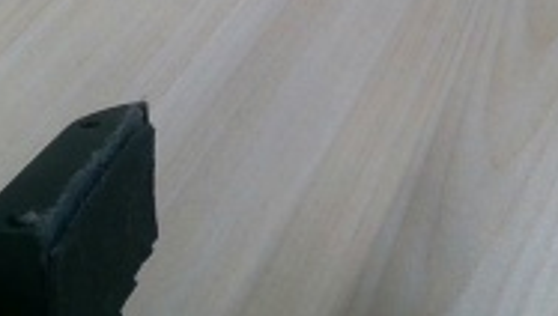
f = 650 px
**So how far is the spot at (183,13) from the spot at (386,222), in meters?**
I'd say 0.075 m.

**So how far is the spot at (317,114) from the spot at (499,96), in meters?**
I'd say 0.049 m.

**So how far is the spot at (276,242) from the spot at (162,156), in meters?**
I'd say 0.033 m.

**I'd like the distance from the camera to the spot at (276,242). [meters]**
The spot at (276,242) sits about 0.144 m away.

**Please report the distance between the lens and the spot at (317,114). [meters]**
Close to 0.158 m.

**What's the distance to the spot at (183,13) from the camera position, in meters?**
It's roughly 0.169 m from the lens.

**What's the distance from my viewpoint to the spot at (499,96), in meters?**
Depth: 0.165 m.

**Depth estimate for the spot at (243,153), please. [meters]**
0.153 m from the camera.

